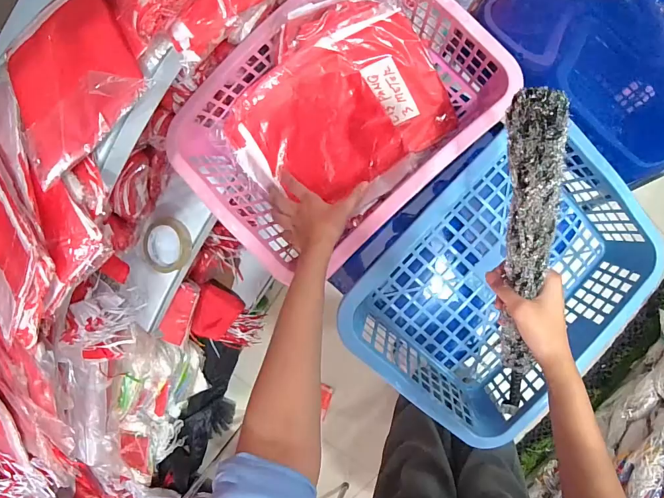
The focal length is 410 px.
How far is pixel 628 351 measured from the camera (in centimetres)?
94.7

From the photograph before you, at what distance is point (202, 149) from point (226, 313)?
22.16 inches

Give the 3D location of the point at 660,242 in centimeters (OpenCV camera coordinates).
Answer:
(46.9, -2.4, 44.8)

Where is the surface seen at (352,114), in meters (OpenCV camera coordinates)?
(0.023, -0.193, 0.560)

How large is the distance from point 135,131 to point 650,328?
51.71 inches

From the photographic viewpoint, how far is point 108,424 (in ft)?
2.801

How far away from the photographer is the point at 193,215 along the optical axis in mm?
695

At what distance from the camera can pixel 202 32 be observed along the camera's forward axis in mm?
278

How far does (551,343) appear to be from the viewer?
34.4 cm

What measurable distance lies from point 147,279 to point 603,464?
764 mm

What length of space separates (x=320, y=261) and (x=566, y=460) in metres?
0.338

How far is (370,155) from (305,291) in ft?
0.788

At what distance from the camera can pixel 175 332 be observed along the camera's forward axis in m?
0.891

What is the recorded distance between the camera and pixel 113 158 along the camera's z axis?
329 millimetres

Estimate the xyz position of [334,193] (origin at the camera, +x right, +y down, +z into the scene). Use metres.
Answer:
(0.002, -0.083, 0.603)

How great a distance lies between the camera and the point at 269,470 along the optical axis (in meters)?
0.272

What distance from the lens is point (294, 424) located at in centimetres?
33.0
